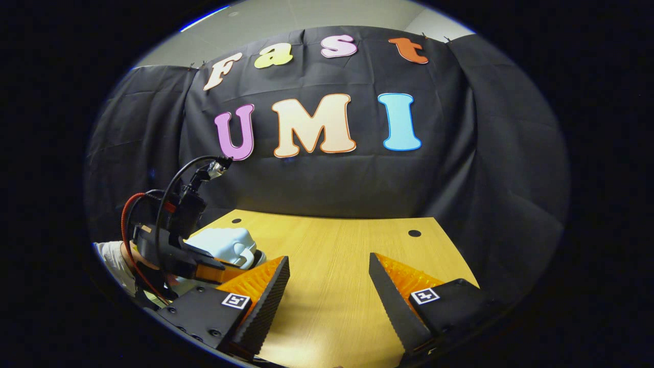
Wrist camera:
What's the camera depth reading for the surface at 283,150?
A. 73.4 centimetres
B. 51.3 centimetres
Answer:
A
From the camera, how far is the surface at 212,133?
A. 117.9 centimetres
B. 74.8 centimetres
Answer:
B
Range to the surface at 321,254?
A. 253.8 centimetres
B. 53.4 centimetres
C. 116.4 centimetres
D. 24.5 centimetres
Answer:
B
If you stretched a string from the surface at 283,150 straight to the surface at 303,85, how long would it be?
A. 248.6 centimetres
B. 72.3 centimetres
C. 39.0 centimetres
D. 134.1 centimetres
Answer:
C
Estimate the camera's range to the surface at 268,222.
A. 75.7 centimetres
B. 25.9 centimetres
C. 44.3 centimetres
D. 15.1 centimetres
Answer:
A
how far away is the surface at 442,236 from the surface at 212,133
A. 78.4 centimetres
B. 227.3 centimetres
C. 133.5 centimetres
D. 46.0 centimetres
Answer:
C
